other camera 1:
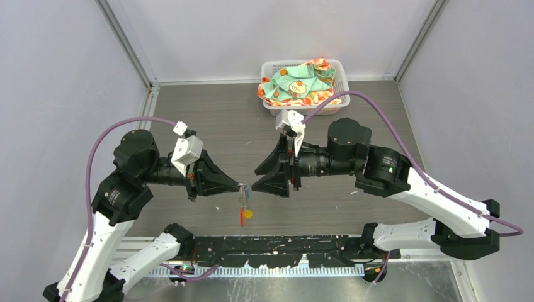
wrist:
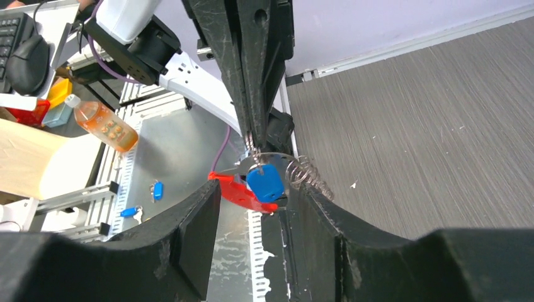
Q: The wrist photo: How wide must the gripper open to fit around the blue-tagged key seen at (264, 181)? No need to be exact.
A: The blue-tagged key seen at (264, 181) is roughly 2 cm across.
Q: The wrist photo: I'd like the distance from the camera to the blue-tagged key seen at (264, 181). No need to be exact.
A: From the lens, the blue-tagged key seen at (264, 181) is about 18 cm away.
